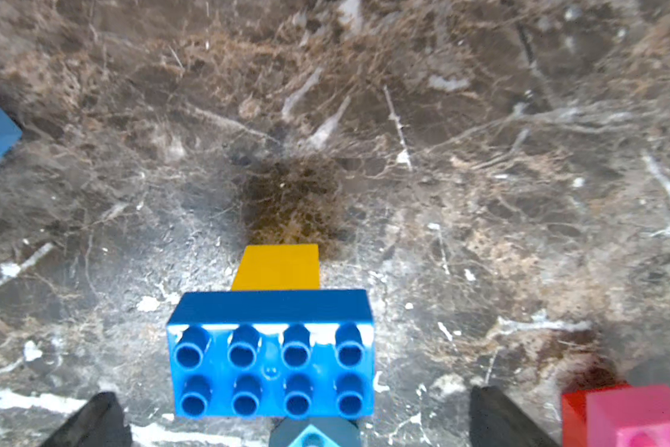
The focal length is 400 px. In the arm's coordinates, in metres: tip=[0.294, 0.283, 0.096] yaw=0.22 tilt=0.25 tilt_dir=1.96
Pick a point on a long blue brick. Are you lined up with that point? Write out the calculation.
Long blue brick: pixel (269, 352)
Spot straight below the gripper: (303, 347)
Error right in the image ~ -0.010 m
Error up in the image ~ -0.004 m
Image right, in the arm's axes = (cos(yaw), sin(yaw)) = (cos(0.22), sin(0.22)) = (0.976, 0.218)
Image up, in the arm's axes = (-sin(yaw), cos(yaw)) = (-0.218, 0.976)
Move = error right * image right + error up * image up = -0.010 * (0.976, 0.218) + (-0.004) * (-0.218, 0.976) = (-0.009, -0.006) m
Goal = tip + move = (0.294, 0.283) + (-0.009, -0.006) = (0.285, 0.277) m
Length of the move = sqrt((-0.009)**2 + (-0.006)**2) = 0.011 m
Lined up (within 0.02 m)? 0.011 < 0.02, so yes
